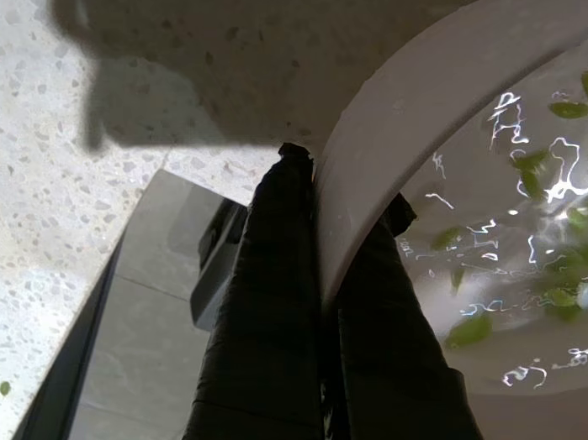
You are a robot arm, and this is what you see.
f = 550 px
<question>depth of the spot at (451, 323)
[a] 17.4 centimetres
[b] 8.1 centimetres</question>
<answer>[a]</answer>
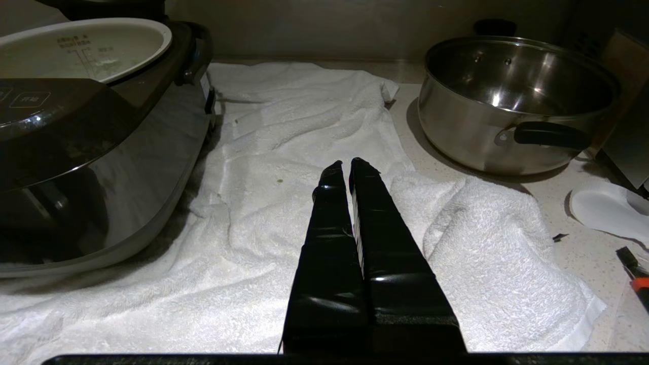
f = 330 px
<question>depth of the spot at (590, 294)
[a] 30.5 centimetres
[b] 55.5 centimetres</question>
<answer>[a]</answer>
